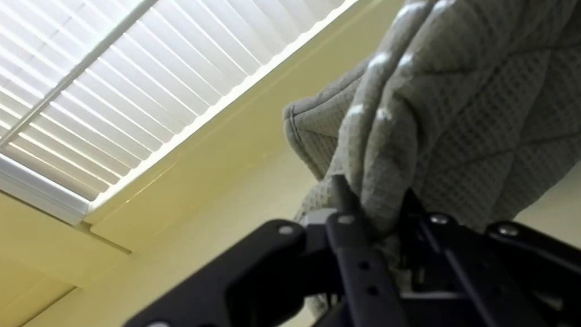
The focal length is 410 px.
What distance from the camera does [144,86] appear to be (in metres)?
0.48

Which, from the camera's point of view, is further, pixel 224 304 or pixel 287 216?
pixel 287 216

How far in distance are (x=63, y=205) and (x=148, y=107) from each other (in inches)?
7.53

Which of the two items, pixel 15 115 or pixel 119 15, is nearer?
pixel 119 15

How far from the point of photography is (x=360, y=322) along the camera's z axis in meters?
0.08

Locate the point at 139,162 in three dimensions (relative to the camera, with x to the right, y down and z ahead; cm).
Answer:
(-20.2, -0.2, 55.3)

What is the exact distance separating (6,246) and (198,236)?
277 mm

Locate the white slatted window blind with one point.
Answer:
(154,65)

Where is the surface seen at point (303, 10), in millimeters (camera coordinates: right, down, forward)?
(15, -169, 452)

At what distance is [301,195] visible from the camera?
1.534ft

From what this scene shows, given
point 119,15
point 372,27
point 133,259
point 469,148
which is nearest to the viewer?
point 469,148

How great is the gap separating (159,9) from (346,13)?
0.20m

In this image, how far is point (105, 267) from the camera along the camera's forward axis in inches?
25.28

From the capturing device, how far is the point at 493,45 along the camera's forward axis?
0.13 meters

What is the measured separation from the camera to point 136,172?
0.55 metres

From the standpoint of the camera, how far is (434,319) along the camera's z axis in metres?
0.09

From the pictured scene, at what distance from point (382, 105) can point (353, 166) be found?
24mm

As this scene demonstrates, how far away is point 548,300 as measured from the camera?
0.352ft
